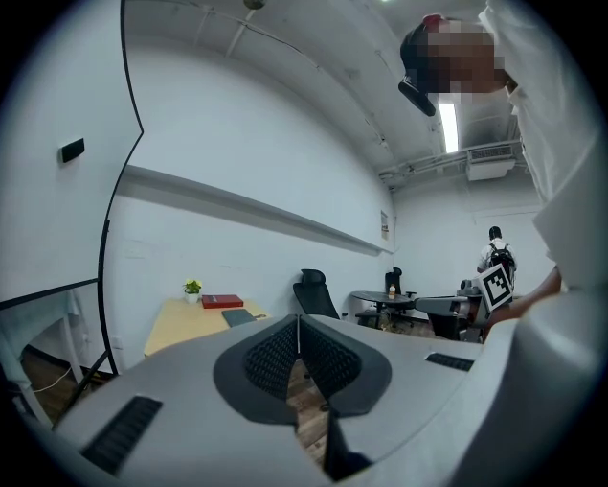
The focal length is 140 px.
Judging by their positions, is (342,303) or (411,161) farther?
(411,161)

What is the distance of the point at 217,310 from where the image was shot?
2.339 feet

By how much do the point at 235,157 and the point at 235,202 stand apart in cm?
32.9

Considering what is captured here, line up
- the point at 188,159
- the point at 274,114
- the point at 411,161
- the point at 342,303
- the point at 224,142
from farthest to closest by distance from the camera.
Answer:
the point at 411,161
the point at 342,303
the point at 274,114
the point at 224,142
the point at 188,159

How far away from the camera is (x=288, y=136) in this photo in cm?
123.1

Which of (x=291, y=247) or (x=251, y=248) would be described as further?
(x=291, y=247)

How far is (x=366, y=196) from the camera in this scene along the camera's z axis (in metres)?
2.206

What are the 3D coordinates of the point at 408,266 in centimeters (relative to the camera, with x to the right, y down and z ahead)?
(226.9, 48.7, 275.3)

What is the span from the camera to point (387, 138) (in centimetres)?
213.4

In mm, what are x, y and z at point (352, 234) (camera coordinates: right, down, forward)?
(617, -115, 1780)

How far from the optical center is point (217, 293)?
893 millimetres

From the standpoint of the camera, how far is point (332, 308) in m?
1.324

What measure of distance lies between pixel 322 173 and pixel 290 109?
2.755 ft

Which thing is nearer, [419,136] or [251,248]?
[251,248]

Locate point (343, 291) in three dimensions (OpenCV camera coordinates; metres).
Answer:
(0.514, 0.634, 1.812)

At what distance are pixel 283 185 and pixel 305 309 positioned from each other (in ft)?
3.332

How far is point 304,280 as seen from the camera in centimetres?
124.8

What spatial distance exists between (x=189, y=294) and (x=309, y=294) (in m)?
0.907

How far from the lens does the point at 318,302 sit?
1238 millimetres

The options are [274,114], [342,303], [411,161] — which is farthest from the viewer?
[411,161]

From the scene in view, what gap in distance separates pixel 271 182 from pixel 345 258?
1.318 metres

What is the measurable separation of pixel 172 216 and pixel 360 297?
6.019 ft

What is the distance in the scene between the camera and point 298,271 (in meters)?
1.359
